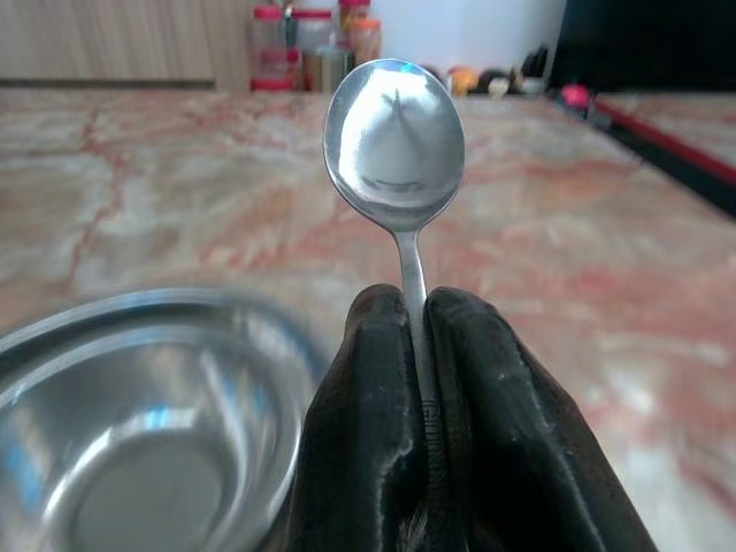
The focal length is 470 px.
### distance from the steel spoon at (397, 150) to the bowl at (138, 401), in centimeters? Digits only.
15.5

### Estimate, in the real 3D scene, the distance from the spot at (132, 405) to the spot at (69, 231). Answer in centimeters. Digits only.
24.4

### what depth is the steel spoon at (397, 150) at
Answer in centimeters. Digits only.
13.3

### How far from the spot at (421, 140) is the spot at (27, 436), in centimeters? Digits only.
18.1

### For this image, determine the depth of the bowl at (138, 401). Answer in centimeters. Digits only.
19.7

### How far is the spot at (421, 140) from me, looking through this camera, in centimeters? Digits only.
13.4

